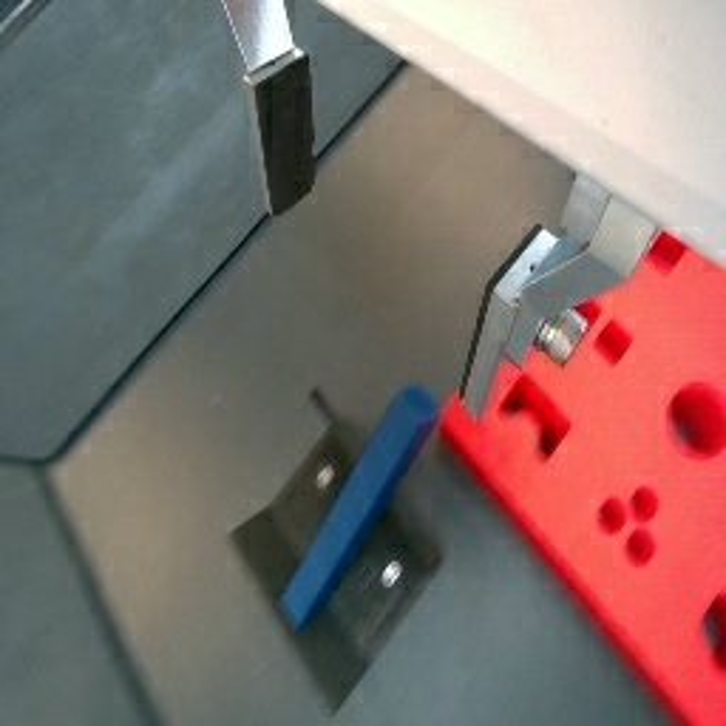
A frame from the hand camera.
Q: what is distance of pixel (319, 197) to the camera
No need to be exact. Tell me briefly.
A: The camera sees pixel (319, 197) at a depth of 44 centimeters.
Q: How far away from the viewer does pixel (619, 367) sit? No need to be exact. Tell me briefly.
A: Measured from the camera, pixel (619, 367) is 30 centimeters away.
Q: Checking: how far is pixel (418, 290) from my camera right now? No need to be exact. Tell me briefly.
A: Along the camera's viewing axis, pixel (418, 290) is 39 centimeters out.
